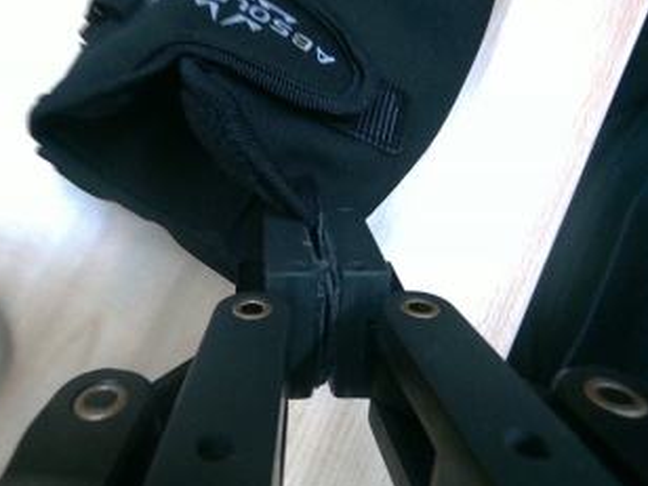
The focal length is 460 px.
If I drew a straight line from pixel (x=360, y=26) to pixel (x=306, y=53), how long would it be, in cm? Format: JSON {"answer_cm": 2.5}
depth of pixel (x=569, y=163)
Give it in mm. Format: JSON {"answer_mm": 170}
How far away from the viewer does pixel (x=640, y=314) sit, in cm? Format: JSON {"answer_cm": 18.8}
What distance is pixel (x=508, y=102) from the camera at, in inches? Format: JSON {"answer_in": 6.7}
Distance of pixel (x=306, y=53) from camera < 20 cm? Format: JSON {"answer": true}
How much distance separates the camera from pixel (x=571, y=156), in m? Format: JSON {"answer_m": 0.171}
